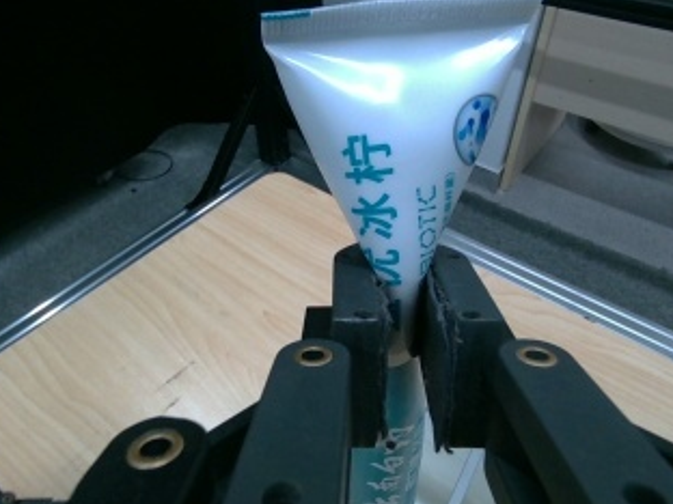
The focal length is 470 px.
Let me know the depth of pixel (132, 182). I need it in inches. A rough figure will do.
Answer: Approx. 68 inches
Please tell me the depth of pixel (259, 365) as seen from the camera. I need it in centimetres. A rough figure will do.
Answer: Approx. 42 centimetres
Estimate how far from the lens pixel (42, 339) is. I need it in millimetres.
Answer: Approx. 454 millimetres
